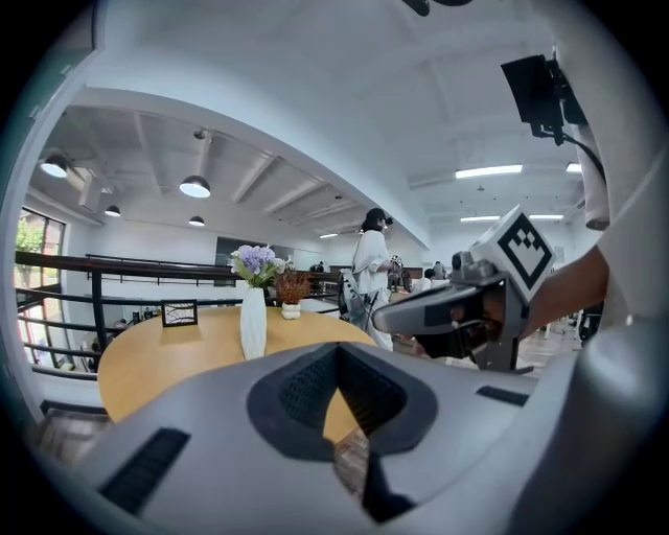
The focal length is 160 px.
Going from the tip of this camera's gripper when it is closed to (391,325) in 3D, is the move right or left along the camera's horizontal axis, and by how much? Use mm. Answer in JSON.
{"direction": "right", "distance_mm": 42}

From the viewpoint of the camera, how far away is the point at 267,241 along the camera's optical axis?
5.886 m

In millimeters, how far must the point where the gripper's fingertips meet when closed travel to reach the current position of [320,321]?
720

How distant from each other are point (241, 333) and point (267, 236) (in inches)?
242.43

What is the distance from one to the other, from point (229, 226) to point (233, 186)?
154.0 centimetres

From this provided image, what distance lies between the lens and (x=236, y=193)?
432.2 cm

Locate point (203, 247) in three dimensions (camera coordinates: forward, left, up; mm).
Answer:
(4353, 4373, 635)

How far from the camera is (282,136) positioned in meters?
1.076

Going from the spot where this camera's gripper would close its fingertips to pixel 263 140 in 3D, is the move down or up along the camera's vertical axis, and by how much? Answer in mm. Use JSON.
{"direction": "up", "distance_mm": 1103}

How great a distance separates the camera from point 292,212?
5608 millimetres

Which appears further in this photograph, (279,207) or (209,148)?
(279,207)

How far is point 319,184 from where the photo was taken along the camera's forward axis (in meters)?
3.776

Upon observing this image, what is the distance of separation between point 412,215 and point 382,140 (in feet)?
6.494

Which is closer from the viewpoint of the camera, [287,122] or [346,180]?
[287,122]

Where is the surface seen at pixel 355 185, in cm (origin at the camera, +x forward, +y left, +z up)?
(183.0, -27.0, 101.0)

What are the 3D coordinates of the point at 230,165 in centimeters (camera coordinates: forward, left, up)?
(305.3, 254.0, 246.6)

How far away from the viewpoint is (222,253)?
490.1 cm

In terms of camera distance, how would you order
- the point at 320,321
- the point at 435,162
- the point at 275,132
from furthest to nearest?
the point at 435,162 → the point at 275,132 → the point at 320,321

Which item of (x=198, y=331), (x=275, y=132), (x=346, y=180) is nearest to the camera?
(x=198, y=331)

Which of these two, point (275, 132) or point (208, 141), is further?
point (208, 141)

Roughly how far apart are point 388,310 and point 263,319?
35.8 centimetres

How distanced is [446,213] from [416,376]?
6.134 m

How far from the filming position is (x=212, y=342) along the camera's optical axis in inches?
16.54

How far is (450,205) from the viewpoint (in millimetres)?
4048

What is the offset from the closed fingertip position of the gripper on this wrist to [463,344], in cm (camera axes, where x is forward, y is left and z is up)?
(1.7, -12.7, -2.8)

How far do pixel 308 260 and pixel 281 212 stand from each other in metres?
2.224

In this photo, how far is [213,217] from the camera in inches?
174.78
